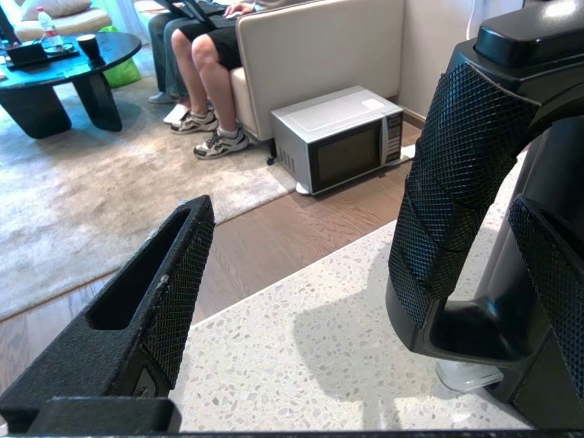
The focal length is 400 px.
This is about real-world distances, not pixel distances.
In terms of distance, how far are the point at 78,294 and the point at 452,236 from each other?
5.025 ft

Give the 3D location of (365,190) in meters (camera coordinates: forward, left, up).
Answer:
(1.623, -0.319, 0.120)

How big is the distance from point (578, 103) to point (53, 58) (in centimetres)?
250.2

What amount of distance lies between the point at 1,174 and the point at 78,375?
2.487 meters

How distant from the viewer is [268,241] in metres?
1.471

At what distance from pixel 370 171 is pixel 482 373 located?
1.567m

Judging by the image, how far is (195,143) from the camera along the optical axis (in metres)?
2.105

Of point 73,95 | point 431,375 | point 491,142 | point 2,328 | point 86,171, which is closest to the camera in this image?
point 491,142

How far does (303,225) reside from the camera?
150.7 cm

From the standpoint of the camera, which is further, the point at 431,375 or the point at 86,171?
the point at 86,171

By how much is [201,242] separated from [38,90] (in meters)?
2.531

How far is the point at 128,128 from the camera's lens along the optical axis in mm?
2322

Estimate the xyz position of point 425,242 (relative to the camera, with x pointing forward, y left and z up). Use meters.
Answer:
(0.117, -0.042, -0.007)

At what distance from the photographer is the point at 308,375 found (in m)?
0.213

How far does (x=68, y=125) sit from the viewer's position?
2354 millimetres

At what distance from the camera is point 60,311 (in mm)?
1357

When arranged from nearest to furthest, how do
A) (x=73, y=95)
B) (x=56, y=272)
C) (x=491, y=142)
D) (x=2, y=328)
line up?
(x=491, y=142) < (x=2, y=328) < (x=56, y=272) < (x=73, y=95)

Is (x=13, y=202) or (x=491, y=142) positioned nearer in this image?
(x=491, y=142)

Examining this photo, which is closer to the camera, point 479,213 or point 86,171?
point 479,213

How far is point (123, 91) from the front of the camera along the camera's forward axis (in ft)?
9.021

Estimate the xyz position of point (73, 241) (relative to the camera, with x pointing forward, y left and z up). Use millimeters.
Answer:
(1631, 857, -88)

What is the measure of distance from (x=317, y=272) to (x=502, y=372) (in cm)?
13.0

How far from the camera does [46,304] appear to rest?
4.575ft
